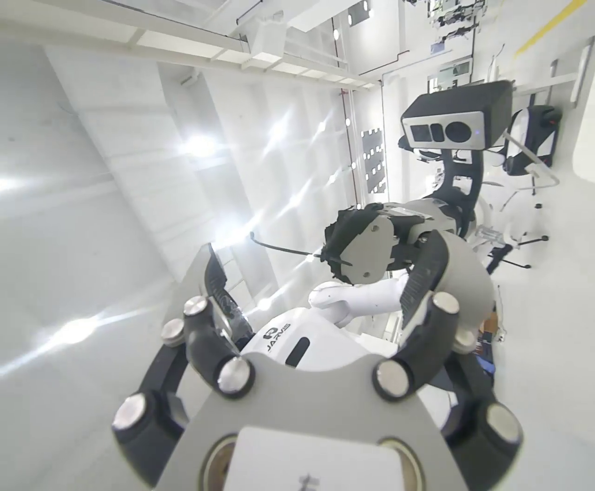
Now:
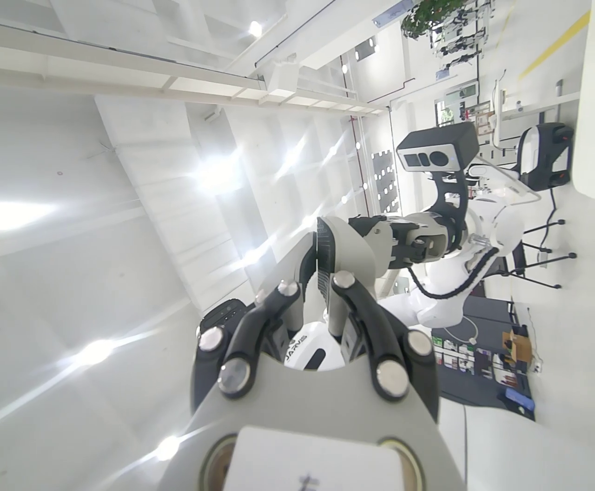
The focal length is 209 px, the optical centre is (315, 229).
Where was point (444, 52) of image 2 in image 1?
[441, 22]
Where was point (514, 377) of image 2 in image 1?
[480, 346]
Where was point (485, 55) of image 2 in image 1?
[482, 29]
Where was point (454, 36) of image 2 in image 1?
[452, 5]
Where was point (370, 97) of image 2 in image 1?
[362, 69]
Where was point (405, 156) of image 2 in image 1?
[412, 127]
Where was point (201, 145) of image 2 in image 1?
[178, 114]
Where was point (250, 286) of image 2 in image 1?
[237, 266]
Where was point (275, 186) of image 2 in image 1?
[261, 162]
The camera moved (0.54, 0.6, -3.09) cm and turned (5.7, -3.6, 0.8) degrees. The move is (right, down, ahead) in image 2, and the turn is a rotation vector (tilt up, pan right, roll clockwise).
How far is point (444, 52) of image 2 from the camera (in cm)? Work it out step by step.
Match in image 1: (441, 22)
Lens distortion: small
Without the rotation = (441, 22) rotated by (-5.7, 3.6, -0.8) degrees = (445, 51)
Disparity in x = 445 - 444 = 1 px, too small to triangulate
Estimated depth ≈ 520.6 cm
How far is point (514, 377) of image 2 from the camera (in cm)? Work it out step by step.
Match in image 1: (480, 346)
Lens distortion: small
Without the rotation = (480, 346) rotated by (-5.7, 3.6, -0.8) degrees = (517, 380)
Disparity in x = 517 - 514 = 3 px, too small to triangulate
Estimated depth ≈ 241.5 cm
